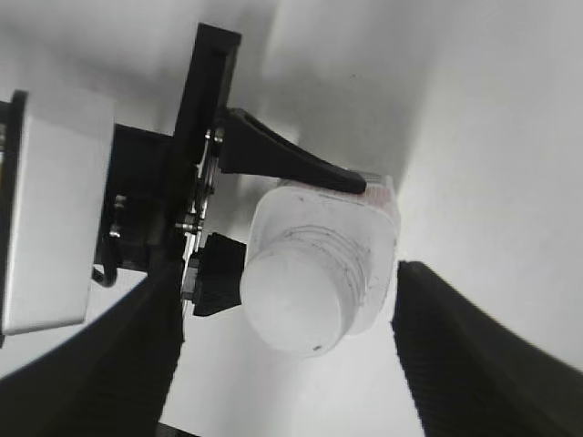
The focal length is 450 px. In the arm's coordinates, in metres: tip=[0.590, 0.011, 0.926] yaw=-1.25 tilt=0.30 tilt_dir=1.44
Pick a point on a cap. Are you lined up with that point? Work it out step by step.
Cap: at (297, 296)
Where the gripper would land: (309, 257)
Offset right in the picture ~ -0.003 m
Offset up in the picture ~ -0.012 m
Picture right, in the arm's axes = (cos(yaw), sin(yaw)) = (cos(-1.25), sin(-1.25)) = (0.315, -0.949)
Picture up, in the arm's axes = (-sin(yaw), cos(yaw)) = (0.949, 0.315)
Move = offset right * picture right + offset up * picture up = -0.003 * (0.315, -0.949) + (-0.012) * (0.949, 0.315) = (-0.012, -0.001) m
Goal = tip + move = (0.590, 0.011) + (-0.012, -0.001) = (0.578, 0.010) m
Distance to move = sqrt((-0.012)**2 + (-0.001)**2) = 0.012 m
Lined up (within 0.02 m)? 0.012 < 0.02, so yes
